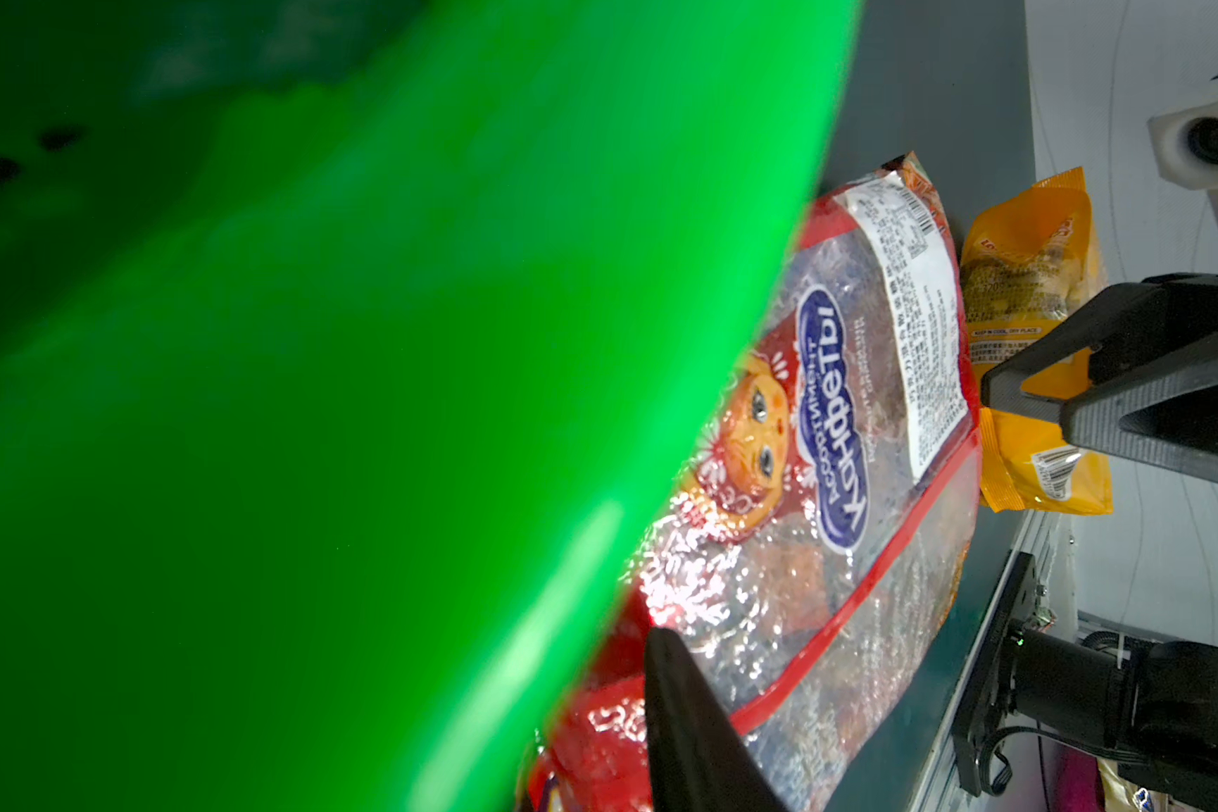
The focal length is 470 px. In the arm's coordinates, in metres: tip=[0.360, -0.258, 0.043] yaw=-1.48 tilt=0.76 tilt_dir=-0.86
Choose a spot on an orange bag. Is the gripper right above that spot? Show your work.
Orange bag: pixel (1029, 254)
Where the gripper would land: (585, 651)
Gap right in the image ≈ 0.312 m
Gap up in the image ≈ 0.108 m
Image right, in the arm's axes = (cos(yaw), sin(yaw)) = (cos(-1.48), sin(-1.48)) = (0.091, -0.996)
Image up, in the arm's axes = (-sin(yaw), cos(yaw)) = (0.996, 0.091)
Move = gap right × image right + gap up × image up = 0.312 × (0.091, -0.996) + 0.108 × (0.996, 0.091) = (0.136, -0.301) m
New position = tip + move = (0.360, -0.258) + (0.136, -0.301) = (0.496, -0.559) m
Length of the move = √(0.136² + (-0.301)²) = 0.330 m
Lined up (within 0.02 m)? 0.330 ≥ 0.02, so no
